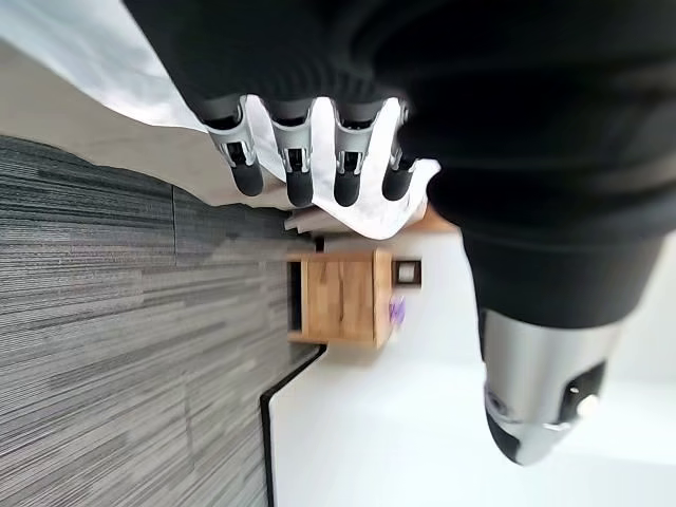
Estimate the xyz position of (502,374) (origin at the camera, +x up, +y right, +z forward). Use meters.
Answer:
(-0.031, 0.049, 0.103)

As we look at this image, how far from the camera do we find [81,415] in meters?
0.675

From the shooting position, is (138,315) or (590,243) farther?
(138,315)

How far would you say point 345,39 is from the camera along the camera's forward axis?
0.062 metres

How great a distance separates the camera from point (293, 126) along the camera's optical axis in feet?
0.422

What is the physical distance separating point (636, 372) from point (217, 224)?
1.675 meters

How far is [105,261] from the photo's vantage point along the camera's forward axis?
28.32 inches

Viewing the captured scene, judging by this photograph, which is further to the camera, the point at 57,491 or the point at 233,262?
the point at 233,262

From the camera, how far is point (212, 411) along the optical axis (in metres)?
1.036

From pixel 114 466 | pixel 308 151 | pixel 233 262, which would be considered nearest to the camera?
pixel 308 151

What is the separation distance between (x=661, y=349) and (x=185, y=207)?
1.780 meters

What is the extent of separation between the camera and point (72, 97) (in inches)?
11.86

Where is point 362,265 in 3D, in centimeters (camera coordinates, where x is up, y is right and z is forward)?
(3.1, 7.2, 132.3)

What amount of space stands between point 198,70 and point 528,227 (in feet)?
0.262

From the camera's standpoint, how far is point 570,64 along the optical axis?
4.9cm

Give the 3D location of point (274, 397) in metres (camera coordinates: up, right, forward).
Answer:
(-0.480, -0.272, 1.275)

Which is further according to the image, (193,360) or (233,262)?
(233,262)

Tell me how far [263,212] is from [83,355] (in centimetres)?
75.0

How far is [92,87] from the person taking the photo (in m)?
0.227

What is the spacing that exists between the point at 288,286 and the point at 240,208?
1.438 feet

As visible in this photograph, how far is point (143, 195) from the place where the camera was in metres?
0.800

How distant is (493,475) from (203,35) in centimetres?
124.8

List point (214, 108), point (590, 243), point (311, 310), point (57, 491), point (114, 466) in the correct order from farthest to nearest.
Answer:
point (311, 310) → point (114, 466) → point (57, 491) → point (214, 108) → point (590, 243)
